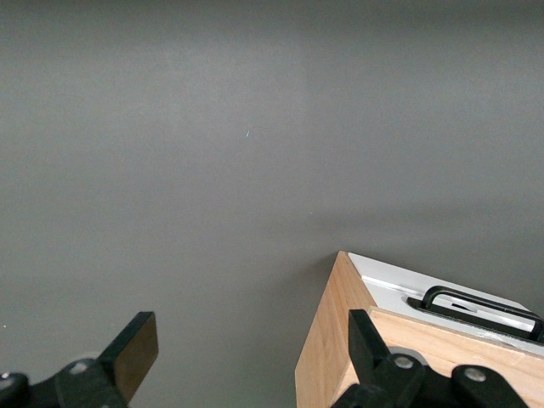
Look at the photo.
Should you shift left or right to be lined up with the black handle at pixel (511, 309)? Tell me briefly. Hmm, right.
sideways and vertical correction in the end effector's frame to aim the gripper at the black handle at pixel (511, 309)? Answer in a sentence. It's 32 cm to the right and 9 cm down.
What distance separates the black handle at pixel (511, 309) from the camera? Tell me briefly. Roughly 43 cm from the viewpoint.
